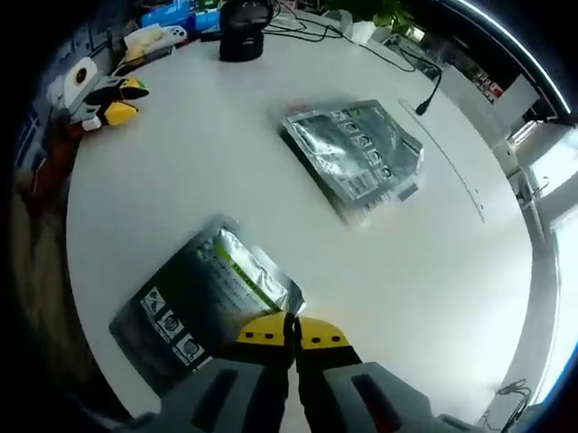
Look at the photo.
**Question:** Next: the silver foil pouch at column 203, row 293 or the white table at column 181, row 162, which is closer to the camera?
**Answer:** the silver foil pouch

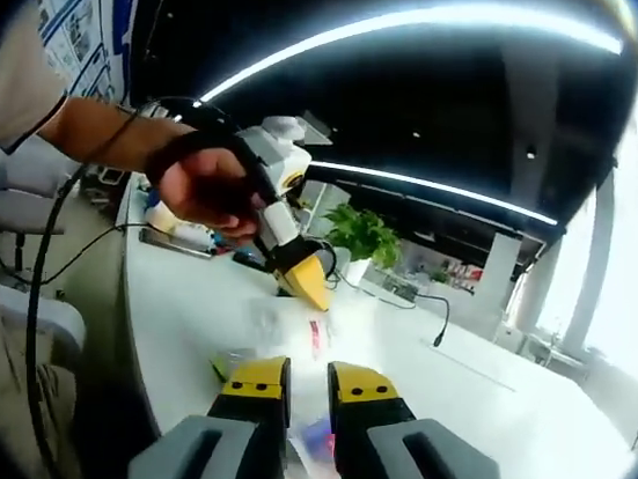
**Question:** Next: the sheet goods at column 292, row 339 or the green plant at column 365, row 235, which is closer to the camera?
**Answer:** the sheet goods

